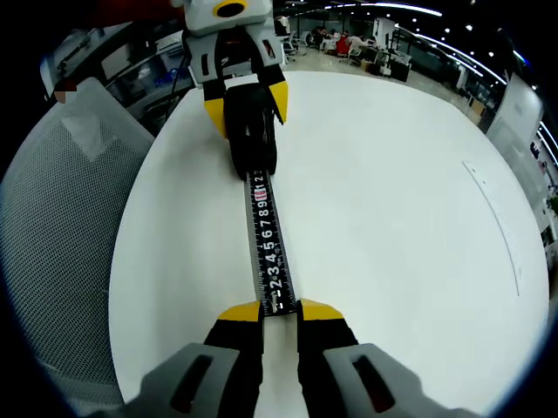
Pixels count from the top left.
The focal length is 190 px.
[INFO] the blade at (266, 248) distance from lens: 5.5 inches
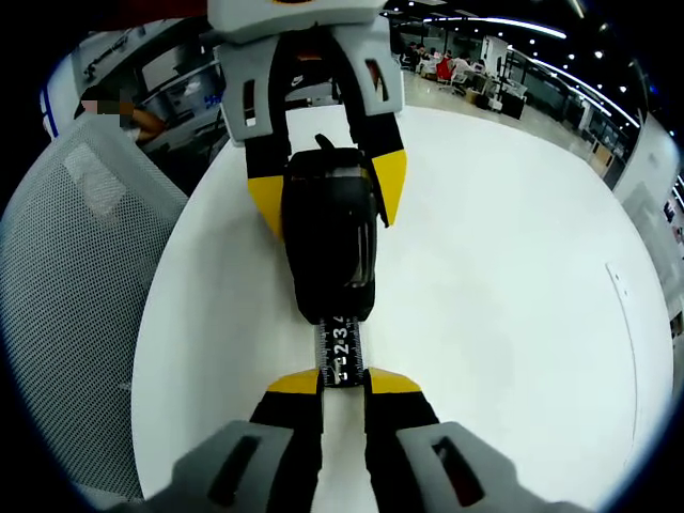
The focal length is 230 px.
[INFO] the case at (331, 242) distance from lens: 3.9 inches
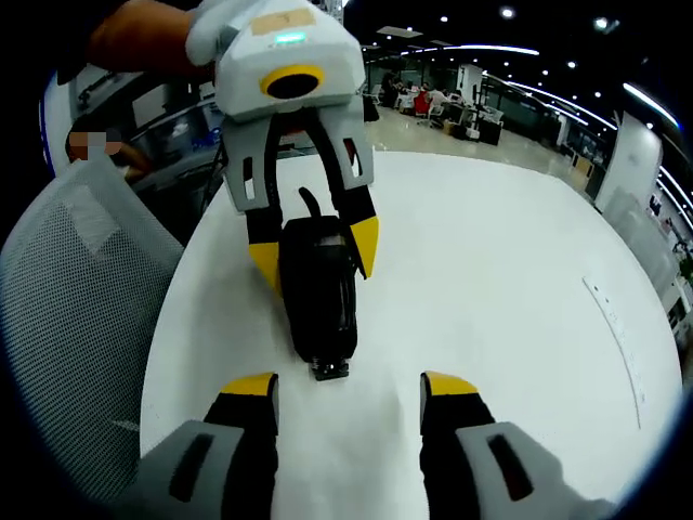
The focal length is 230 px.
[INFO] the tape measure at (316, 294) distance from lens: 5.1 inches
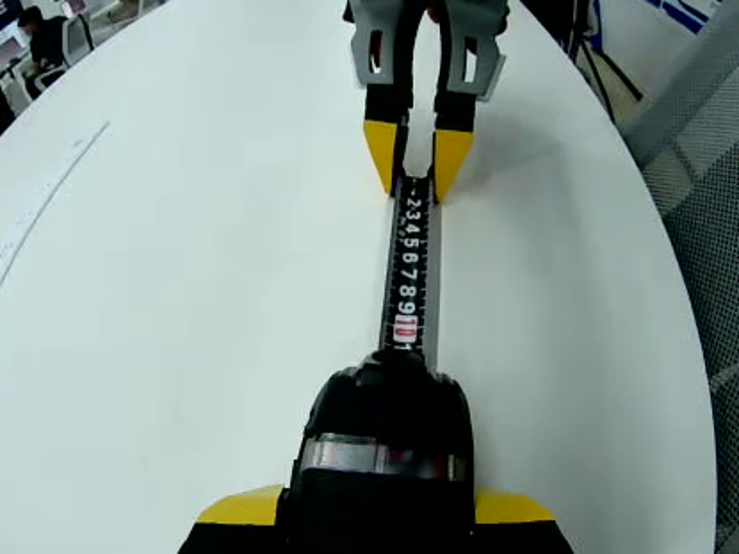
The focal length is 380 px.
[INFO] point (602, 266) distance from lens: 7.7 inches
